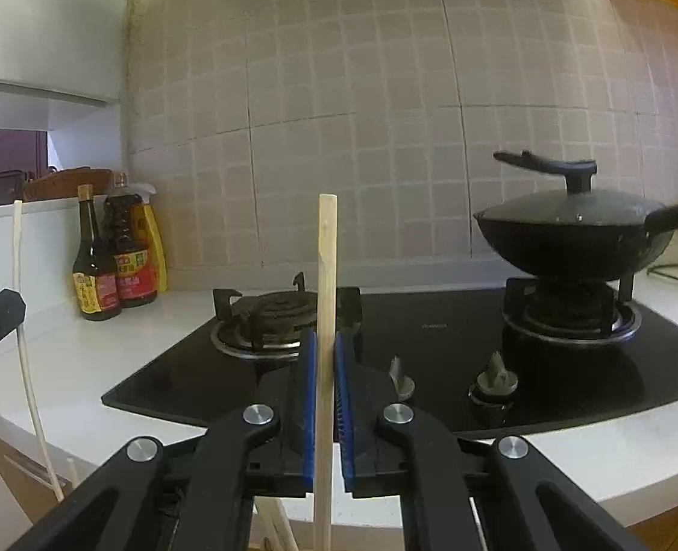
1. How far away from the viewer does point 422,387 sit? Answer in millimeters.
Somewhere near 356 millimeters.
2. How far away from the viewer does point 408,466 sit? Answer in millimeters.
Somewhere near 66 millimeters.
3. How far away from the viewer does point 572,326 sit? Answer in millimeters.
Somewhere near 404 millimeters.
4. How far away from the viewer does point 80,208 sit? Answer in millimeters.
Somewhere near 601 millimeters.
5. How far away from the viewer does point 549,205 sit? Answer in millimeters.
Somewhere near 412 millimeters.
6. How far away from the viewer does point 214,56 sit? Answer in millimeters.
Somewhere near 724 millimeters.
